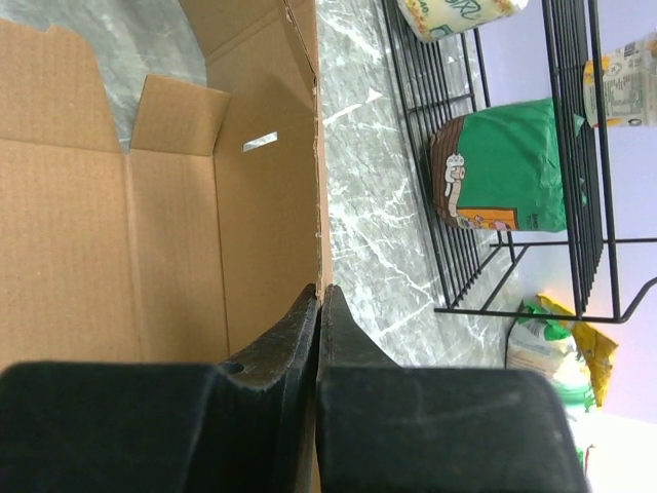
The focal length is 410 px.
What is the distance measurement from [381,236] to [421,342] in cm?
12.9

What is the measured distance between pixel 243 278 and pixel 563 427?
191 millimetres

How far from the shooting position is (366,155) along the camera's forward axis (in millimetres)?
351

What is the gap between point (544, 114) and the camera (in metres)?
0.35

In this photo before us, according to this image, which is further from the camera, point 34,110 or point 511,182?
point 511,182

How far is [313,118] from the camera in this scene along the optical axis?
167 millimetres

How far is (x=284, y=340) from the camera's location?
91 mm

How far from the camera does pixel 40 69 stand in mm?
164

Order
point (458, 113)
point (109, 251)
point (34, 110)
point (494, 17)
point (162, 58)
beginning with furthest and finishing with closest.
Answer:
point (458, 113), point (494, 17), point (162, 58), point (109, 251), point (34, 110)

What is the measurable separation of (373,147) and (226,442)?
1.113 feet

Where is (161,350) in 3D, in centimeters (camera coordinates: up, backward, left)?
(-5.4, -20.3, 8.8)

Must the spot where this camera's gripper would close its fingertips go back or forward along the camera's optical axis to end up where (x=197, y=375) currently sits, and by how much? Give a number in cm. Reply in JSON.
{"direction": "back", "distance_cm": 11.6}

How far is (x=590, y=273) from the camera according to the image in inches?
15.50

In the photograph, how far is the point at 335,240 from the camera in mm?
315

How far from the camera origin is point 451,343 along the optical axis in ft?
1.54

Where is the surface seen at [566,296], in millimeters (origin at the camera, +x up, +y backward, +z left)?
(-87, -667, -383)

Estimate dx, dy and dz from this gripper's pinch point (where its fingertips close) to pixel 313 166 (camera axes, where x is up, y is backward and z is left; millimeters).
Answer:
(51, -19, 4)

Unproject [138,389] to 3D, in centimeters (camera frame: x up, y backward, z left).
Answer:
(-1.2, -3.3, 1.6)

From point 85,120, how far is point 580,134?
0.39 metres

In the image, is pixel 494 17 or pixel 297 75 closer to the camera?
pixel 297 75

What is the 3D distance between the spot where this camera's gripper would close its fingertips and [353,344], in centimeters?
6.1

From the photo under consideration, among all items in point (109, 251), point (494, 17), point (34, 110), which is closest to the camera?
point (34, 110)

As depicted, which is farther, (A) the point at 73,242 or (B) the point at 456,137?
(B) the point at 456,137

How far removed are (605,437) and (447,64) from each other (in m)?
0.65

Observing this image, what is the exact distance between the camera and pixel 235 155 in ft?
0.68

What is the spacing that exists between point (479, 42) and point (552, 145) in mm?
283

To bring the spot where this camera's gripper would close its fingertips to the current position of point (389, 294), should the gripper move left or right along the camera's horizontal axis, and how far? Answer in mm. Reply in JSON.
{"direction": "right", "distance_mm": 54}
